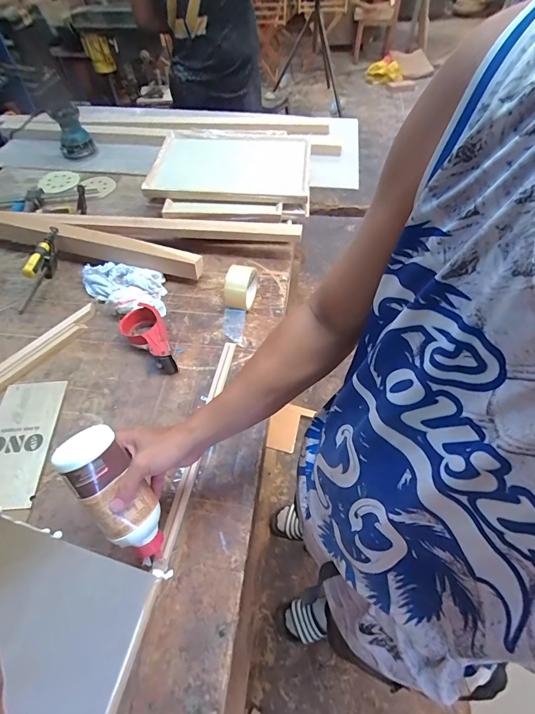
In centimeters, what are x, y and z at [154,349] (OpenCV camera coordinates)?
(-21.1, -1.5, 66.2)

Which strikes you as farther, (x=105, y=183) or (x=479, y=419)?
(x=105, y=183)

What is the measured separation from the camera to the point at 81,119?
1.256 metres

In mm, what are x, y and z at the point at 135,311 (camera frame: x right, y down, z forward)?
(-275, -96, 741)

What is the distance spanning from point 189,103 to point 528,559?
188.4 cm

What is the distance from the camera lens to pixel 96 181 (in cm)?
114.5

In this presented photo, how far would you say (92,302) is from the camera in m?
0.801

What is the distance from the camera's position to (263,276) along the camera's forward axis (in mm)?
864

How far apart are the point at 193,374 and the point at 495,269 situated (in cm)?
57.0

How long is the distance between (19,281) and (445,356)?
3.156 feet

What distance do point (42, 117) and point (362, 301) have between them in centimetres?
144.4

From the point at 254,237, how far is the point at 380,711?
139.8 centimetres

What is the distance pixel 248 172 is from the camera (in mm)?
1209

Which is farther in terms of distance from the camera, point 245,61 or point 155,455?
point 245,61

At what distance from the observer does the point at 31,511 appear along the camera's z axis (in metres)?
0.555

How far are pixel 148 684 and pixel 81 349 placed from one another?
0.567m

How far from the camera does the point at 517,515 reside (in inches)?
8.08

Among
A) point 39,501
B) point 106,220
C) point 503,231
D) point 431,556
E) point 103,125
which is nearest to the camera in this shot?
point 503,231

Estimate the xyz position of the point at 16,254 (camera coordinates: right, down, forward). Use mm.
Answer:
(-650, -265, 922)

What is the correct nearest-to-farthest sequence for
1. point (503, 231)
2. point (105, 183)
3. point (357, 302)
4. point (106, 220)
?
point (503, 231), point (357, 302), point (106, 220), point (105, 183)

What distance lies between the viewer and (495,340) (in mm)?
210

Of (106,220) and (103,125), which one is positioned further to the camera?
(103,125)

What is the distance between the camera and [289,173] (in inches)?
49.88
